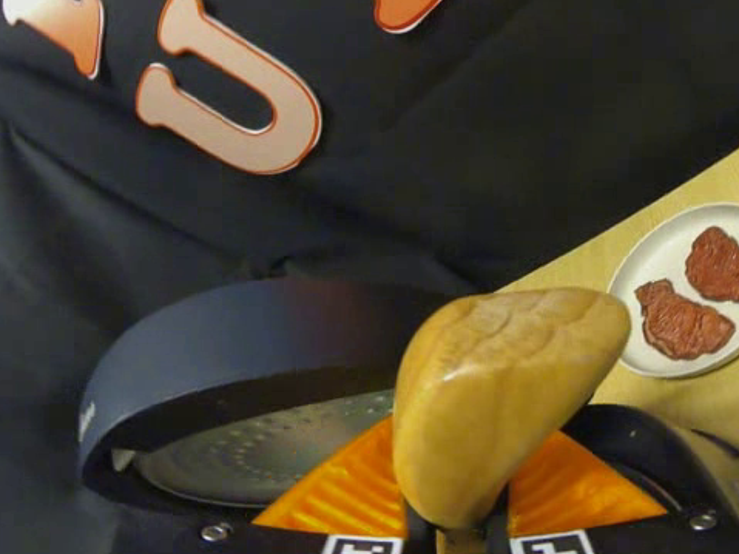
| depth to the white plate @ 691,307 (m) | 0.391 |
| measured depth of point 600,74 (m) | 0.452 |
| distance from camera to point 287,181 (m) | 0.688 |
| est. distance point 505,141 to the white plate @ 691,307 (m) | 0.315 |
| depth reading for point 394,539 (m) | 0.084 |
